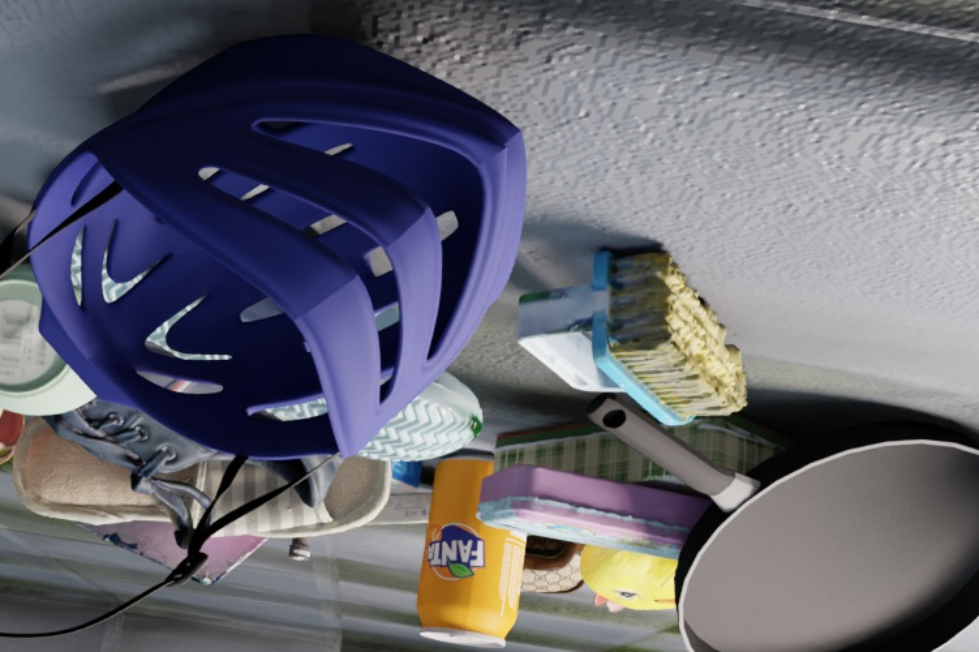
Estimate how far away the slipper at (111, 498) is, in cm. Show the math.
Opposite edges: (11, 457), (388, 503)
Actual size across the line of sight ≈ 26.7 cm
Apparent size = √((388 - 11)² + (503 - 457)²) = 380 px
Focal length ≈ 1200 px
Depth = focal length · actual size / apparent size = 1200 · 26.7 / 380 = 84.3 cm
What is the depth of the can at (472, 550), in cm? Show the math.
Opposite edges: (487, 457), (459, 645)
Actual size across the line of sight ≈ 15.1 cm
Apparent size = √((487 - 459)² + (645 - 457)²) = 190 px
Depth = focal length · actual size / apparent size = 1200 · 15.1 / 190 = 95.4 cm
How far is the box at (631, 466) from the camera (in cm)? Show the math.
Opposite edges: (494, 456), (782, 448)
Actual size across the line of sight ≈ 20.0 cm
Apparent size = √((782 - 494)² + (456 - 448)²) = 288 px
Depth = focal length · actual size / apparent size = 1200 · 20.0 / 288 = 83.3 cm
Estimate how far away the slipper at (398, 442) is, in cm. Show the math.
Opposite edges: (56, 418), (481, 411)
Actual size across the line of sight ≈ 21.0 cm
Apparent size = √((481 - 56)² + (418 - 411)²) = 425 px
Depth = focal length · actual size / apparent size = 1200 · 21.0 / 425 = 59.3 cm
